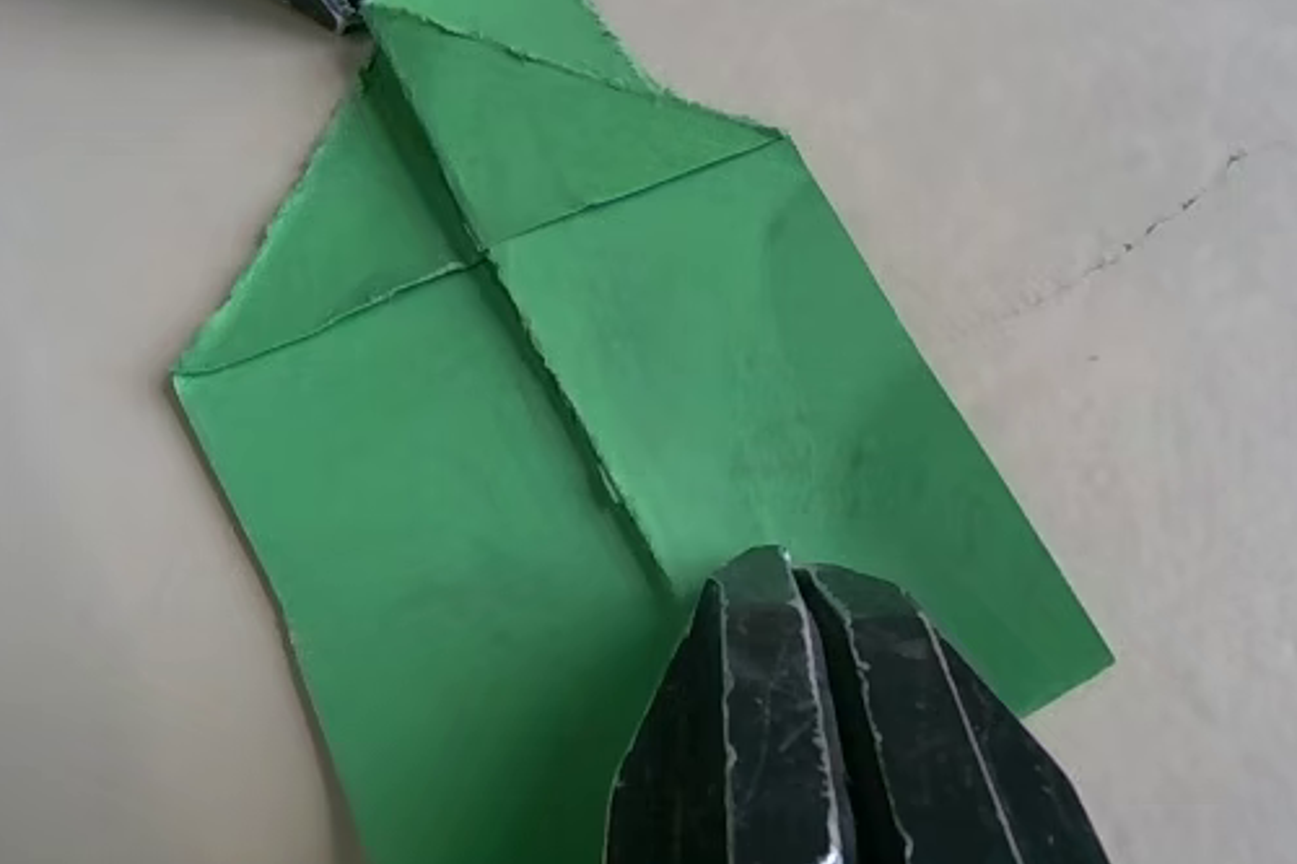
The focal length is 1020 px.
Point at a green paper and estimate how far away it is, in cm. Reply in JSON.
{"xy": [559, 343], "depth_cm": 11.9}
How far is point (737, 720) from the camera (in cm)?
6.6
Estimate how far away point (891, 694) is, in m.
0.069
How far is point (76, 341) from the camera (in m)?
0.125
